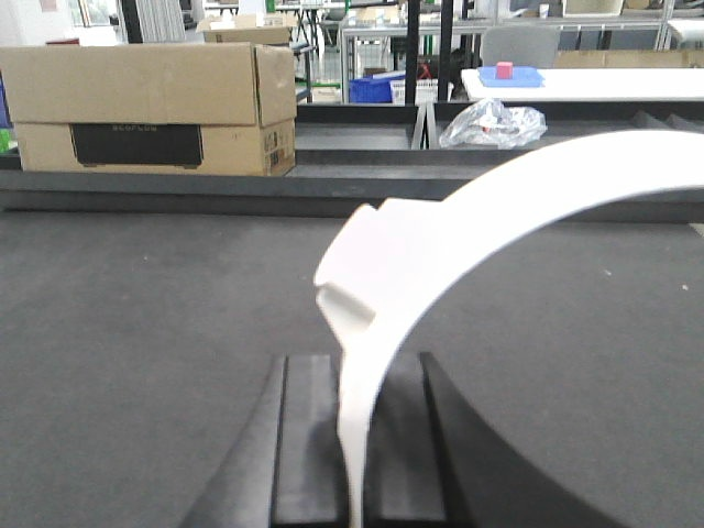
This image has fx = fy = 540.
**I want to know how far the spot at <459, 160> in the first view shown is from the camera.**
The spot at <459, 160> in the first view shown sits 1.24 m from the camera.

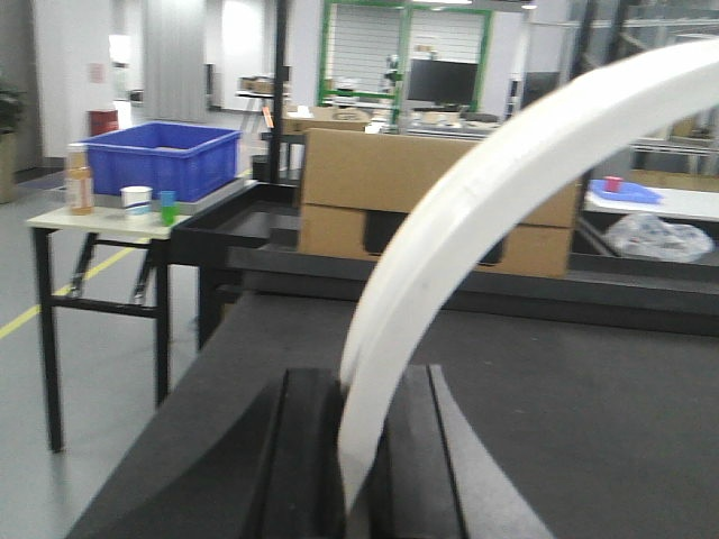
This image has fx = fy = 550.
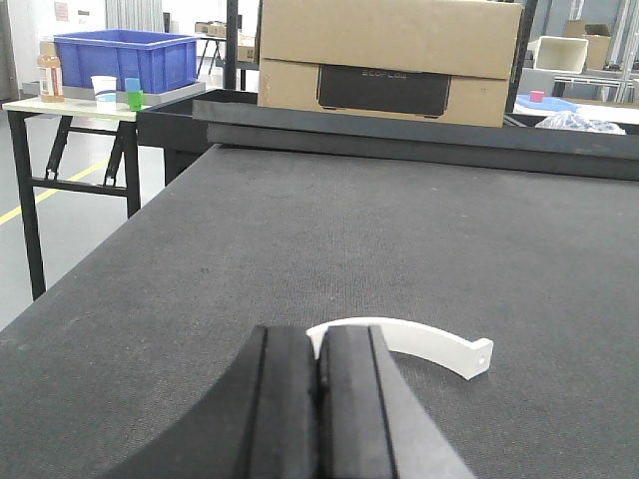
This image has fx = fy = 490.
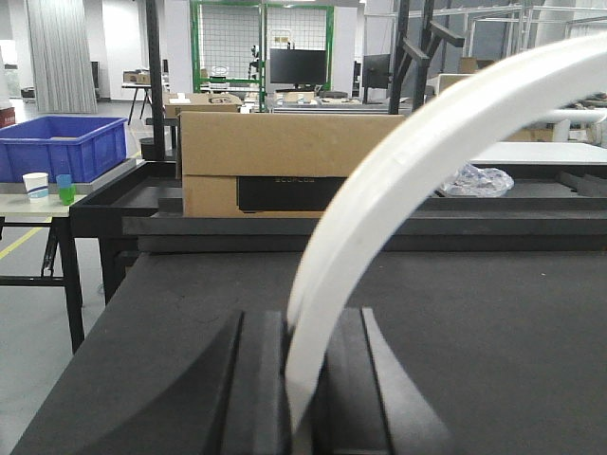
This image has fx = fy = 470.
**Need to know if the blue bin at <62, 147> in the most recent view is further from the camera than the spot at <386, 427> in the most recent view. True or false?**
True.

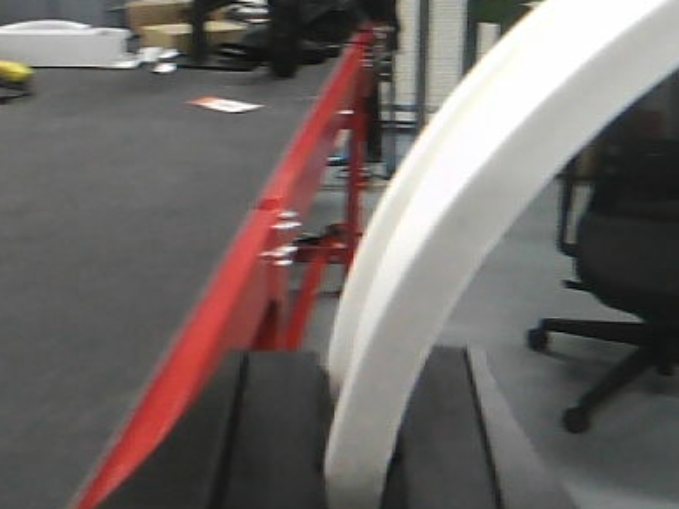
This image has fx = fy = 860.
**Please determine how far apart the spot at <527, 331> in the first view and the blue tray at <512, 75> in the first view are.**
The blue tray at <512, 75> in the first view lies at a distance from the spot at <527, 331> in the first view of about 1.73 m.

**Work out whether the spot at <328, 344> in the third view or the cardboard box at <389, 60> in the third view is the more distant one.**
Of the pair the spot at <328, 344> in the third view and the cardboard box at <389, 60> in the third view, the one farther out is the cardboard box at <389, 60> in the third view.

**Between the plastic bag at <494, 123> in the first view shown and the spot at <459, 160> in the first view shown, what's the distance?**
The plastic bag at <494, 123> in the first view shown and the spot at <459, 160> in the first view shown sit about 0.42 m from each other.

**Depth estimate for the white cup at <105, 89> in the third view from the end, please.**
Looking through the camera, the white cup at <105, 89> in the third view from the end is about 1.37 m away.

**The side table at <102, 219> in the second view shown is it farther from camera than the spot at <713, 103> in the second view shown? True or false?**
True.

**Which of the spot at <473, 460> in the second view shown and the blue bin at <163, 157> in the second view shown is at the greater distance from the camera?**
Of the two, the spot at <473, 460> in the second view shown and the blue bin at <163, 157> in the second view shown, the farther is the blue bin at <163, 157> in the second view shown.

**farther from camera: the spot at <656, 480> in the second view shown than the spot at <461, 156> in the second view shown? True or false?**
False.

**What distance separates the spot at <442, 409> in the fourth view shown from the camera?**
The spot at <442, 409> in the fourth view shown lies at roughly 0.57 m from the camera.

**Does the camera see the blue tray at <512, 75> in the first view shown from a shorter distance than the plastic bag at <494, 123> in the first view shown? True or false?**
False.

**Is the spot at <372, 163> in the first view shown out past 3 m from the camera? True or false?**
False.

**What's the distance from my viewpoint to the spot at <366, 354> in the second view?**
The camera depth at the spot at <366, 354> in the second view is 0.08 m.

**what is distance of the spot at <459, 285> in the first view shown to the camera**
Relative to the camera, the spot at <459, 285> in the first view shown sits at a depth of 0.77 m.

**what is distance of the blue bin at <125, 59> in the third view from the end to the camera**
From where the picture was taken, the blue bin at <125, 59> in the third view from the end is about 1.43 m away.

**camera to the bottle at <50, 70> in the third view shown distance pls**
The image puts the bottle at <50, 70> in the third view shown at a depth of 1.36 m.

